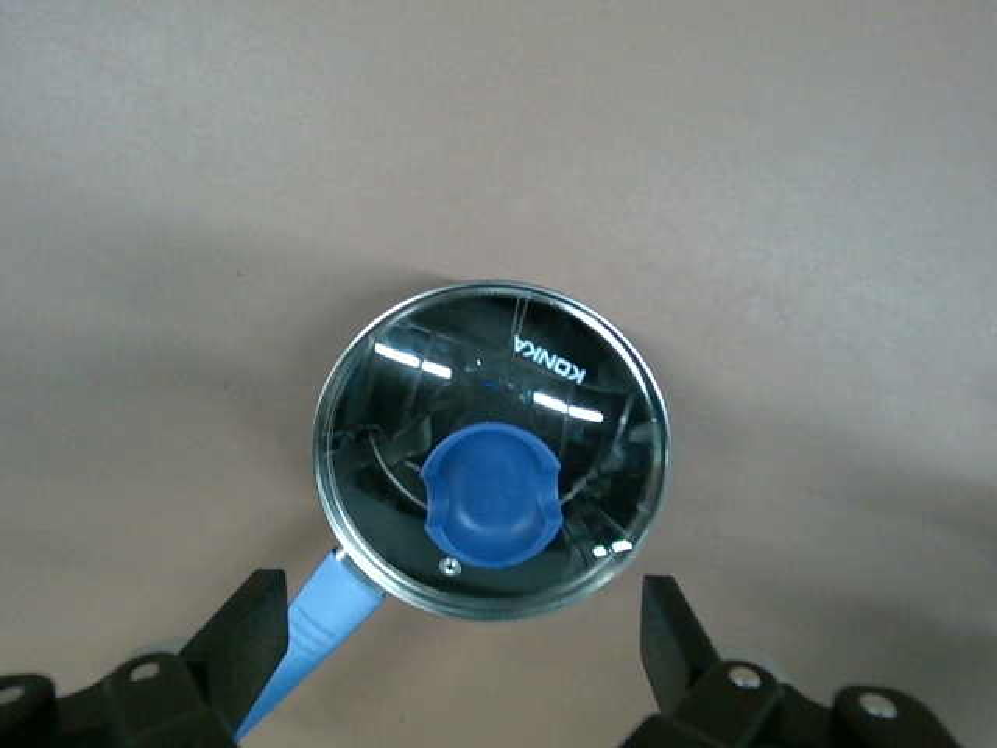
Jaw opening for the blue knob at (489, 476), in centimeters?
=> 5.2 cm
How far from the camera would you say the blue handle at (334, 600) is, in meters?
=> 0.306 m
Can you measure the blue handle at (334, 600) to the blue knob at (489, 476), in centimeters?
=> 12.4 cm
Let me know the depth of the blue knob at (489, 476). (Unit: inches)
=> 9.7 in
